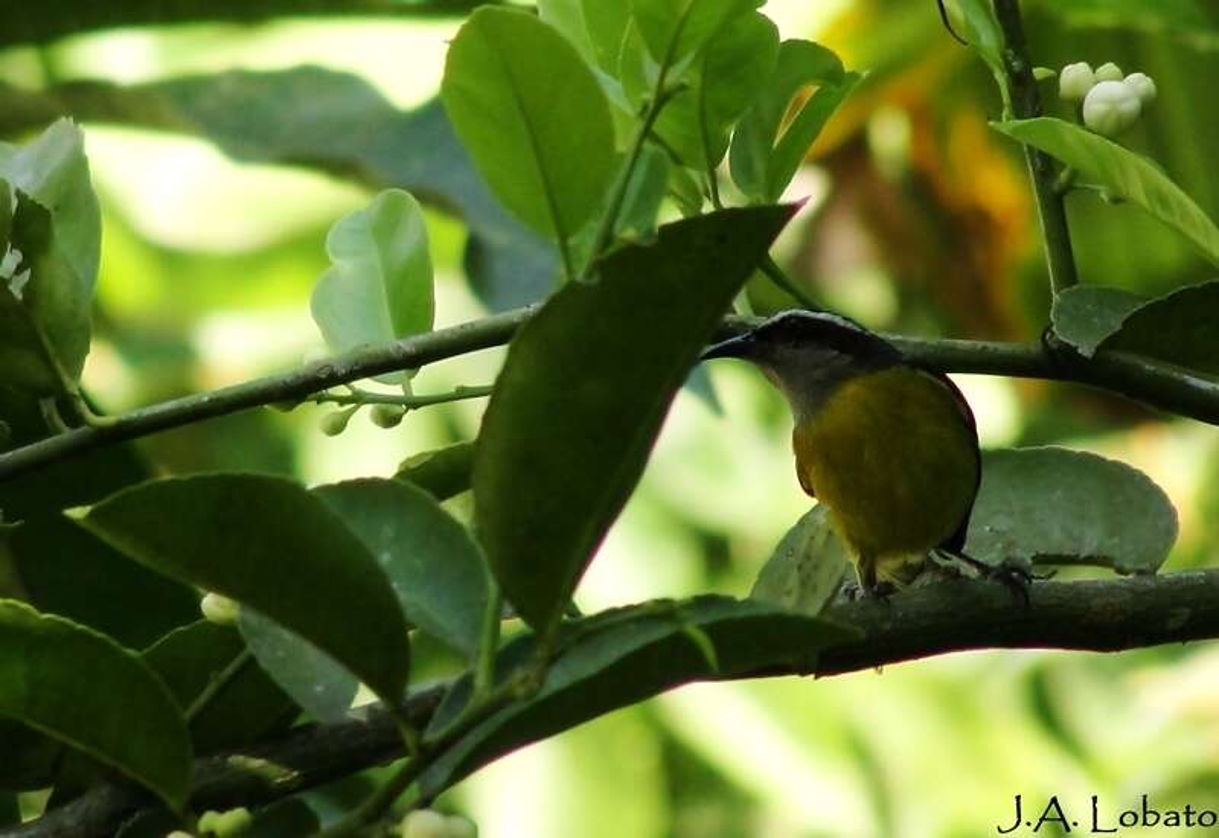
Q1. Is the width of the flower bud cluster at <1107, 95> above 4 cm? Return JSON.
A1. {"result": false}

